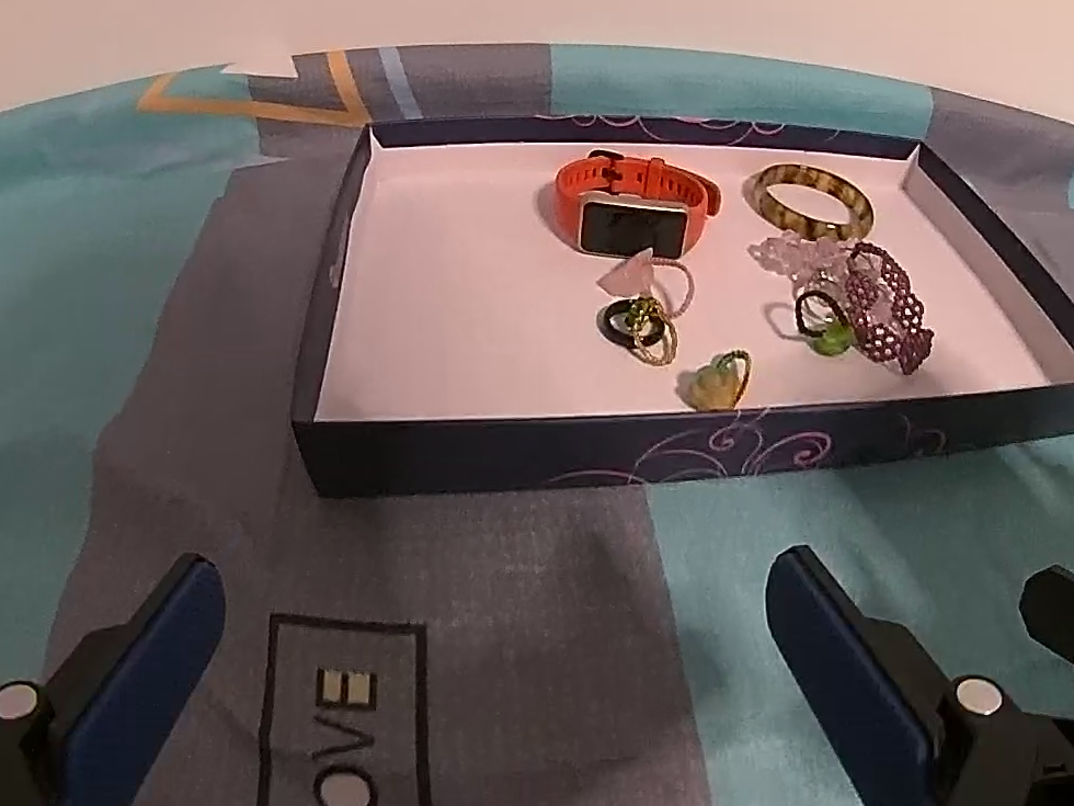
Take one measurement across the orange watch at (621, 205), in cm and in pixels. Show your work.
Real span ~ 6.1 cm
Opposite edges: (556, 196), (707, 217)
Span in the image = sqrt((707 - 556)**2 + (217 - 196)**2) = 152 px
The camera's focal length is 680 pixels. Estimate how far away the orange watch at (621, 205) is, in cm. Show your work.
Distance = focal length * real span / span in the image = 680 * 6.1 / 152 = 27.3 cm
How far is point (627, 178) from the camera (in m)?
0.295
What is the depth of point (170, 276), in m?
0.263
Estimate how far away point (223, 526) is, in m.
0.176
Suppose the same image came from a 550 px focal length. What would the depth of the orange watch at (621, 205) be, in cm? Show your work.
Distance = focal length * real span / span in the image = 550 * 6.1 / 152 = 22.1 cm
